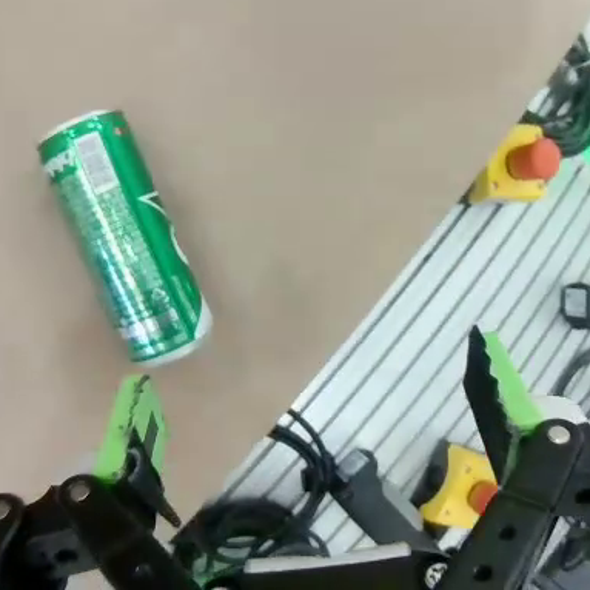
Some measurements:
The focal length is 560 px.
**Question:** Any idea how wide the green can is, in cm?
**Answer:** 4.9 centimeters

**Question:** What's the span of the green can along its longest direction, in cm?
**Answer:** 13.4 centimeters

